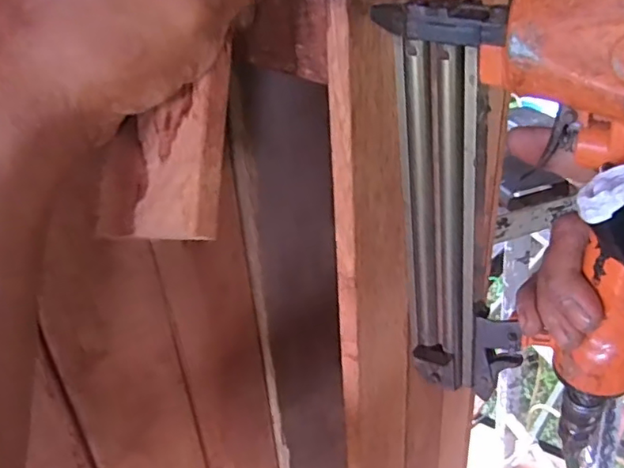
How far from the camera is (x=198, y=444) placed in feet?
1.407

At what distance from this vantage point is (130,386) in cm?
37.4

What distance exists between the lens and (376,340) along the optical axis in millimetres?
351

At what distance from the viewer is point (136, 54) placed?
0.225m

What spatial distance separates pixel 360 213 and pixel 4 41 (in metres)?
0.152

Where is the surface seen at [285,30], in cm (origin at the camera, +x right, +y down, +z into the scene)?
(-0.8, -9.4, 29.2)

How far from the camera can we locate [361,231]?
306 mm

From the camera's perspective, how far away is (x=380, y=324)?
34.7 centimetres

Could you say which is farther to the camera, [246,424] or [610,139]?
[246,424]

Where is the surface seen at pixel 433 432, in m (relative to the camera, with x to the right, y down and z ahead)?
(0.111, 0.180, 0.498)

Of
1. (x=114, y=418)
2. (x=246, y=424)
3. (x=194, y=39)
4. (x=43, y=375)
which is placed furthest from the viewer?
(x=246, y=424)

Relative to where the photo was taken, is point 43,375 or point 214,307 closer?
point 43,375

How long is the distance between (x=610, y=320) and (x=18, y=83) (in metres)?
0.240

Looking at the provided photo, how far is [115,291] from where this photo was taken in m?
0.351

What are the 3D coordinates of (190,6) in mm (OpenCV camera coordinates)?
(-38, -78, 227)

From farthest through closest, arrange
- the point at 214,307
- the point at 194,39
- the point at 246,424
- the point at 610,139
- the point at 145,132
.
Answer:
the point at 246,424 > the point at 214,307 > the point at 145,132 > the point at 194,39 > the point at 610,139

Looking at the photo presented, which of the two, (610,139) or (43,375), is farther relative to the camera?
(43,375)

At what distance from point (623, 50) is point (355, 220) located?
15.5 cm

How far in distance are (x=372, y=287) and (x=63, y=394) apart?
0.568ft

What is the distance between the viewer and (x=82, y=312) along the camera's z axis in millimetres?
342

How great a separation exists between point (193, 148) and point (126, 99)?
0.028 meters

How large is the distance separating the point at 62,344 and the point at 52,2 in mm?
182

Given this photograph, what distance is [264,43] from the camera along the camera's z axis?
0.997 feet
